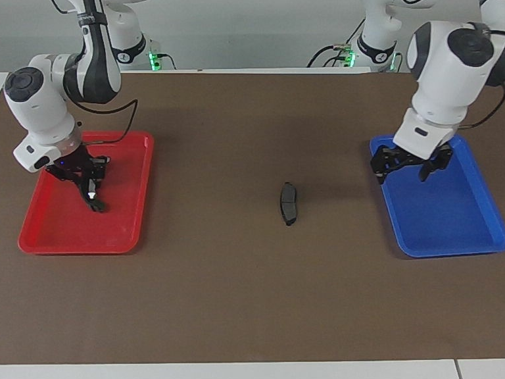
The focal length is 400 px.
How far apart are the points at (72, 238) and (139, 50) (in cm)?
64.1
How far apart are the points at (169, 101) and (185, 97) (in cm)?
4.7
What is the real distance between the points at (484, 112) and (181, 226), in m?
0.913
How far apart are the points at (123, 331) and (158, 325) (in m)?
0.069
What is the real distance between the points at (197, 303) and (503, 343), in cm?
62.4
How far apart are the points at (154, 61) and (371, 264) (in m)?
0.942
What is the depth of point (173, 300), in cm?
84.8
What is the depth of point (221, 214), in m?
0.965
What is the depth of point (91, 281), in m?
0.866
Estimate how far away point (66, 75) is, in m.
0.773
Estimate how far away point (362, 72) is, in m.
1.250
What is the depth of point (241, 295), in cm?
85.7
